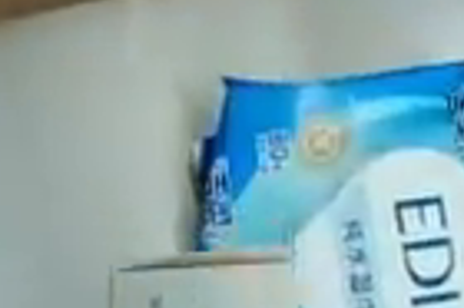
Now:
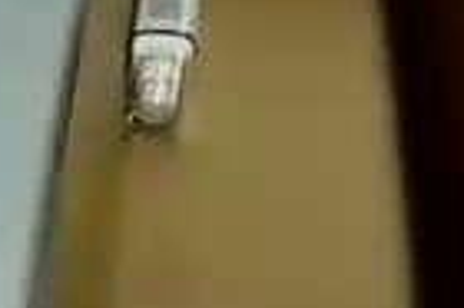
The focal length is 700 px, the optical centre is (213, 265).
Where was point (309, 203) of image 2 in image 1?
out of view
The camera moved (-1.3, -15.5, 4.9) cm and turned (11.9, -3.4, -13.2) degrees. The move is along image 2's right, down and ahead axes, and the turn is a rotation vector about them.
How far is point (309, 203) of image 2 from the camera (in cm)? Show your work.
In image 1: out of view, so can't triangulate
Depth: about 29.7 cm
